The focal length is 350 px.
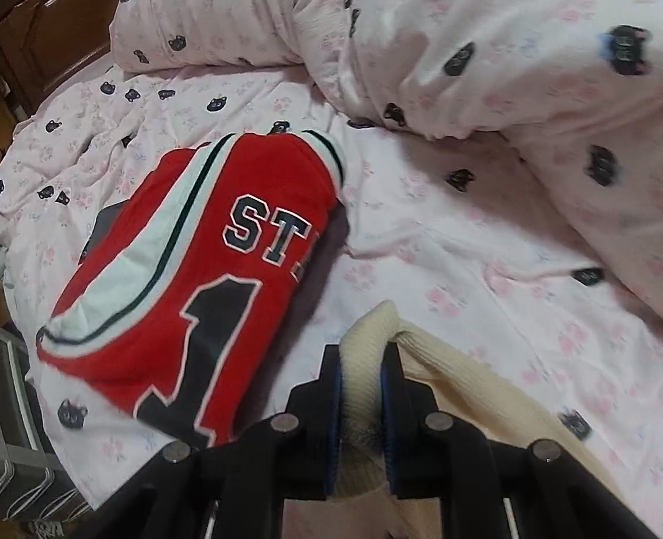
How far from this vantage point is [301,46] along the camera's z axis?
36.2 cm

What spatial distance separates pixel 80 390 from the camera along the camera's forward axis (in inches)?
9.18

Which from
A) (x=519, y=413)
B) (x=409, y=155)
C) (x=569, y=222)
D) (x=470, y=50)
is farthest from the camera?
(x=409, y=155)

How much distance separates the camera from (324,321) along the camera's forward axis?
10.45 inches

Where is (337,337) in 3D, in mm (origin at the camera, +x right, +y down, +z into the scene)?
(4, 49, 255)

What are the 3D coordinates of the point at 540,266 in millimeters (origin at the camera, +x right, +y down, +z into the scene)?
(173, -1, 255)

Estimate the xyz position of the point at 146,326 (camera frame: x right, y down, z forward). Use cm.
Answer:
(-11.8, 3.7, 20.1)

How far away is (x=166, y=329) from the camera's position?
0.641 ft

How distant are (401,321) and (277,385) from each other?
13.4 cm

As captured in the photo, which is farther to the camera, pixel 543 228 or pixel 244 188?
pixel 543 228

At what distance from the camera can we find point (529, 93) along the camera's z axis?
0.173 meters

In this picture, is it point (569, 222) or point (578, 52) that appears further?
point (569, 222)

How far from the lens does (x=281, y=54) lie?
412mm

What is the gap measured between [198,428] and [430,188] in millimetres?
280

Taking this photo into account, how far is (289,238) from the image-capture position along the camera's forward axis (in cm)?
22.2

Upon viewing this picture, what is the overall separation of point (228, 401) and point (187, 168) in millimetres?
157

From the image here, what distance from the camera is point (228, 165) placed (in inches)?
8.80

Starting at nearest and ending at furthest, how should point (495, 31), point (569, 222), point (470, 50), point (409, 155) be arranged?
point (495, 31)
point (470, 50)
point (569, 222)
point (409, 155)

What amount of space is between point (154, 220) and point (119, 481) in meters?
0.207

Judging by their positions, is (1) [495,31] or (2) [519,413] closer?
(2) [519,413]

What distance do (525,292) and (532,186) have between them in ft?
0.398

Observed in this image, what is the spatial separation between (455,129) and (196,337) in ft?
0.775

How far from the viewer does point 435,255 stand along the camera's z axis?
269 millimetres
